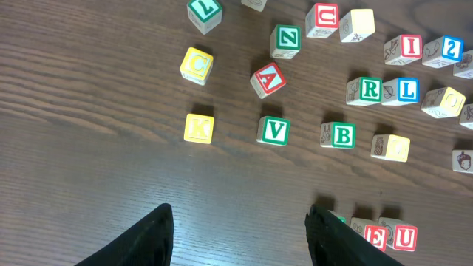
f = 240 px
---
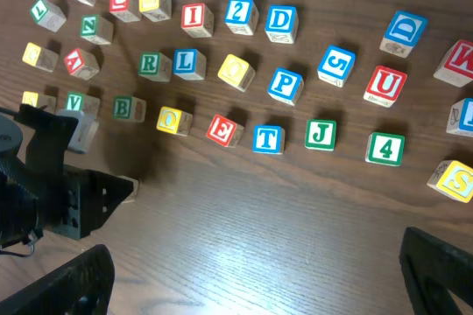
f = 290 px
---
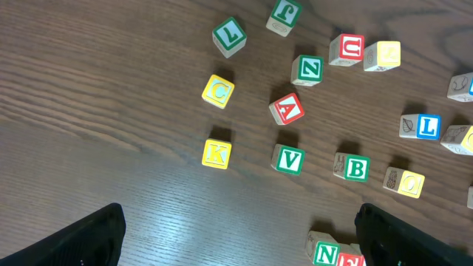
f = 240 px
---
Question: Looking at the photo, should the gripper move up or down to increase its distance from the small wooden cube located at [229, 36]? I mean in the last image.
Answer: down

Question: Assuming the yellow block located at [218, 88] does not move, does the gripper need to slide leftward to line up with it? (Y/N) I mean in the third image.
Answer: Y

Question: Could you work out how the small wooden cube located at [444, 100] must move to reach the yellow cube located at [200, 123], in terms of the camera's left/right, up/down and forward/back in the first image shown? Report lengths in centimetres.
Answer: 30.7cm left, then 3.0cm down, then 4.0cm back

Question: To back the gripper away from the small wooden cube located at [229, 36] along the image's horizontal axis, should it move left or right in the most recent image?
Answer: right

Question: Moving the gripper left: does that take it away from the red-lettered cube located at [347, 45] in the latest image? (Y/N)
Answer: Y

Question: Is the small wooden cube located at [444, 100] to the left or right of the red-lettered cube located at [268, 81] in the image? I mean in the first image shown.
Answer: right

